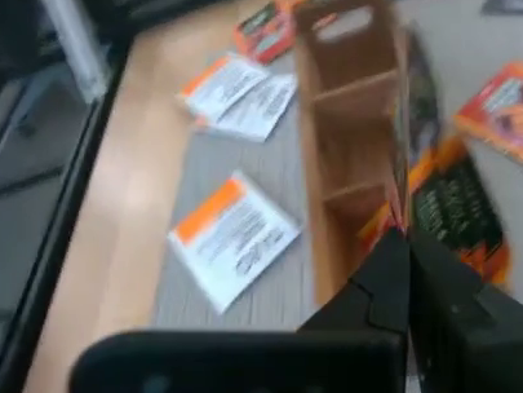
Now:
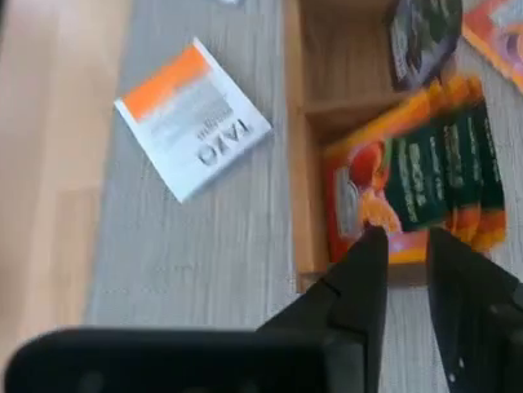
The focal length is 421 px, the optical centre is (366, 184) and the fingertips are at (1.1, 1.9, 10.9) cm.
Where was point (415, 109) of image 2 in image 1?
[415, 177]
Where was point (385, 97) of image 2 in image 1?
[394, 178]
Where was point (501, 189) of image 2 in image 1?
[501, 227]
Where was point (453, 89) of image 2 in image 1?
[444, 152]
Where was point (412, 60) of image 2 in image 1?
[413, 144]
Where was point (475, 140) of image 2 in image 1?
[471, 187]
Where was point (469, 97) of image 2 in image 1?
[457, 155]
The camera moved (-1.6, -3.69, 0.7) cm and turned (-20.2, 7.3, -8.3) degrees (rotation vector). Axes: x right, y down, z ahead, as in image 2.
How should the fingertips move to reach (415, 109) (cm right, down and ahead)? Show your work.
Same point in image 1: (415, 177)
Lens distortion: small
Without the rotation = (415, 177) rotated by (20.2, -7.3, 8.3) degrees = (374, 26)
Disparity in y = 26 - 109 = -83 px
Pixels from centre = 26 - 184 = -158 px
Depth = (focal length · move down - pixels from centre · move ahead) / disparity = (421 · (-3.69) - (-158) · 0.7) / (-83) = (-1553.49 - (-110.6)) / (-83) = -1442.89 / (-83) = 17.4 cm
Right of the camera = (x - centre x) · depth / focal length = (415 - 366) · 17.4 / 421 = 2.0 cm
Down from the camera = (y - centre y) · depth / focal length = (109 - 184) · 17.4 / 421 = -3.1 cm
From the fingertips = (right, down, depth) - fingertips = (2.0, -3.1, 17.4) - (1.1, 1.9, 10.9) = (0.9, -5.0, 6.5) cm
If I closed now, would that point be between the fingertips? no
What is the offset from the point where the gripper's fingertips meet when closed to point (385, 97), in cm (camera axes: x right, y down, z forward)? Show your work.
Same point in image 1: (394, 178)
Lens distortion: small
Without the rotation = (394, 178) rotated by (20.2, -7.3, 8.3) degrees = (352, 23)
Disparity in y = 23 - 97 = -74 px
Pixels from centre = 23 - 184 = -161 px
Depth = (focal length · move down - pixels from centre · move ahead) / disparity = (421 · (-3.69) - (-161) · 0.7) / (-74) = (-1553.49 - (-112.7)) / (-74) = -1440.79 / (-74) = 19.5 cm
Right of the camera = (x - centre x) · depth / focal length = (385 - 366) · 19.5 / 421 = 0.9 cm
Down from the camera = (y - centre y) · depth / focal length = (97 - 184) · 19.5 / 421 = -4.0 cm
From the fingertips = (right, down, depth) - fingertips = (0.9, -4.0, 19.5) - (1.1, 1.9, 10.9) = (-0.2, -5.9, 8.6) cm
If I closed now, would that point be between the fingertips? no
